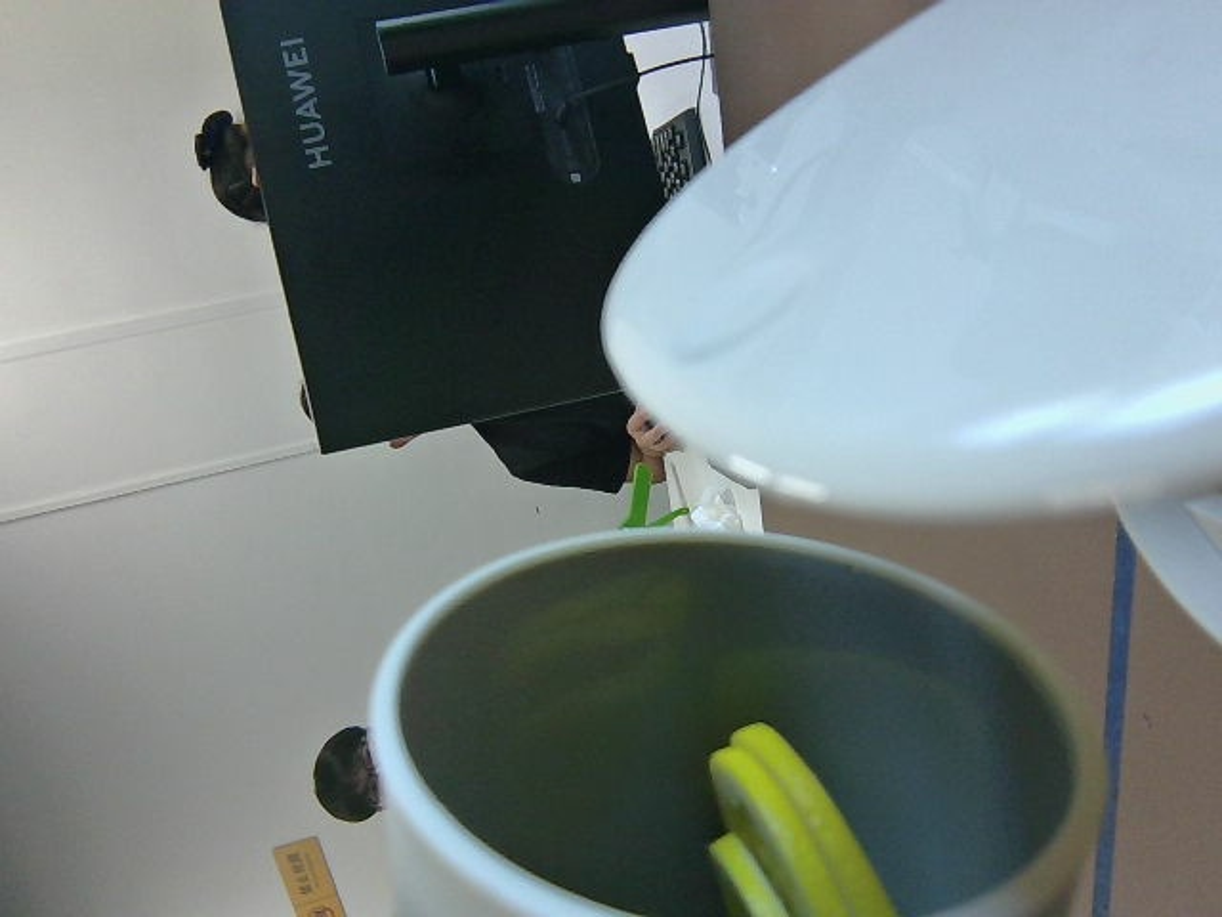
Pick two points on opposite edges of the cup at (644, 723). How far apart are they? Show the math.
Actual span ~ 9.7 cm
Edges: (371, 723), (1087, 723)
Apparent span = 1087 - 371 = 716 px
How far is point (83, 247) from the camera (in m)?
2.31
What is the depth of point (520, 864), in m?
0.13
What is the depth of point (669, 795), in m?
0.14
